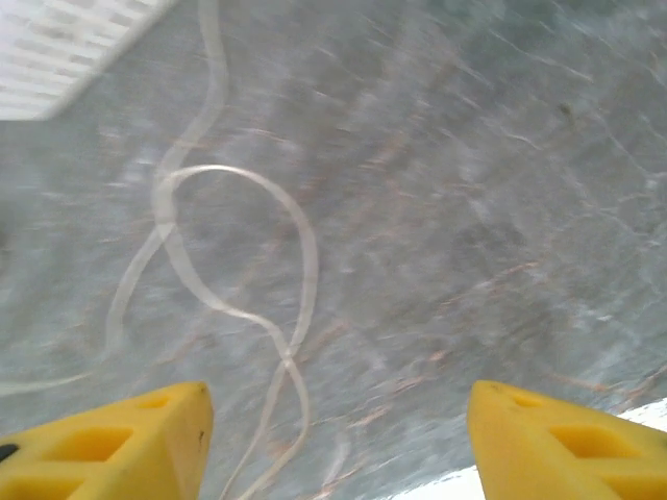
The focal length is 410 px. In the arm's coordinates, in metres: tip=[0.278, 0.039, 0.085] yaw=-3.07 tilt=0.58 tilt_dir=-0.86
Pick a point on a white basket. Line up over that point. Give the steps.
White basket: at (58, 44)
Where the gripper would land: (410, 332)
Error right in the image ≈ -0.154 m
Error up in the image ≈ 0.128 m
Image right, in the arm's axes = (cos(yaw), sin(yaw)) = (cos(-3.07), sin(-3.07)) = (-0.997, -0.072)
Image up, in the arm's axes = (-sin(yaw), cos(yaw)) = (0.072, -0.997)
Move = error right × image right + error up × image up = -0.154 × (-0.997, -0.072) + 0.128 × (0.072, -0.997) = (0.163, -0.117) m
New position = tip + move = (0.278, 0.039) + (0.163, -0.117) = (0.441, -0.078) m
Distance to move = √(0.163² + (-0.117)²) = 0.201 m
Lined up already (within 0.02 m)? 0.201 ≥ 0.02, so no
